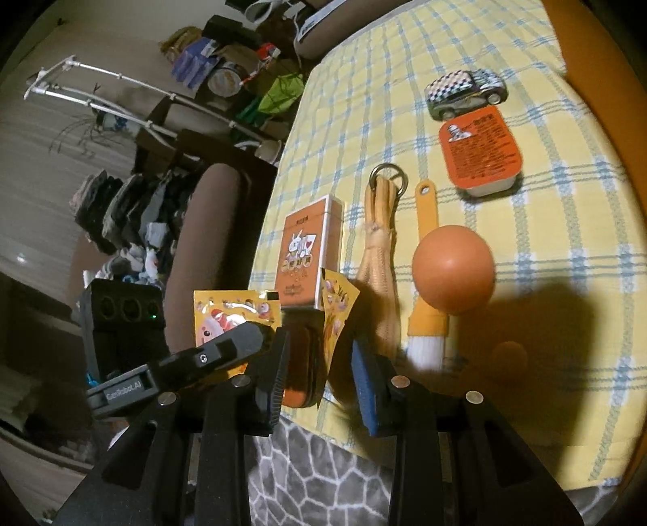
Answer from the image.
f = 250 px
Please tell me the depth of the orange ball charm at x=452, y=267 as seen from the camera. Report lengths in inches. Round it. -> roughly 3 inches
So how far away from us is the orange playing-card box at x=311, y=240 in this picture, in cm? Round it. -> roughly 18 centimetres
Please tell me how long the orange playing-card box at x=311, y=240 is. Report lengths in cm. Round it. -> roughly 8 centimetres
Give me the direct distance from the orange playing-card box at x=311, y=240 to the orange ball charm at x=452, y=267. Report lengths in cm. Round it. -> roughly 12 centimetres
